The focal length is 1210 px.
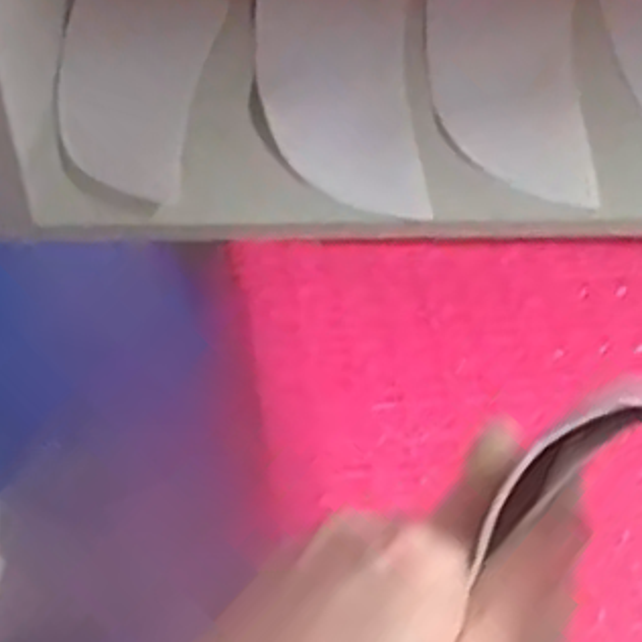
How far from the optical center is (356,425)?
16.50 inches

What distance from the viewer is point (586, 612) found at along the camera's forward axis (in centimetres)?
39.0

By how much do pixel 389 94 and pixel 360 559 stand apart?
279mm

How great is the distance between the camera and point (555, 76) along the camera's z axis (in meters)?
0.514

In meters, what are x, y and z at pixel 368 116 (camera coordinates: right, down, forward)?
(0.020, -0.084, 0.496)

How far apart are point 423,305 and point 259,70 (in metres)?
0.133

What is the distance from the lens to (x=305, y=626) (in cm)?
25.8

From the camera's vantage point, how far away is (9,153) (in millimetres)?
434

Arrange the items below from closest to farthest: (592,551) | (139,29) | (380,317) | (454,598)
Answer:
(454,598) → (592,551) → (380,317) → (139,29)

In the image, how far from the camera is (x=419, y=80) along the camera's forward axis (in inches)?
20.13

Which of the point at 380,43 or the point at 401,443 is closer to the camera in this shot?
the point at 401,443

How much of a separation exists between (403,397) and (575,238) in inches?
4.13

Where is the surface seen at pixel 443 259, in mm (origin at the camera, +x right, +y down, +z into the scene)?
(48, -24, 468)

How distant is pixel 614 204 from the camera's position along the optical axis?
0.474m

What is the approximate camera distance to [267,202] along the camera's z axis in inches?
18.54

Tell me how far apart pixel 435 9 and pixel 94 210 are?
7.31 inches

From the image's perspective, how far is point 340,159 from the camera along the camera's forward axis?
0.482m

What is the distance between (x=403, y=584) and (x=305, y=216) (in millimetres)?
231

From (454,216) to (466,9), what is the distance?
122 millimetres

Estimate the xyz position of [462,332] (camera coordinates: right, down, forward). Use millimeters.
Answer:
(53, 4, 450)

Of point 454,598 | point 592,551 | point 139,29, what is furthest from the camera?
point 139,29

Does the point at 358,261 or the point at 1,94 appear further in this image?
the point at 358,261

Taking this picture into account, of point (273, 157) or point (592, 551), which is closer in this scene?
point (592, 551)
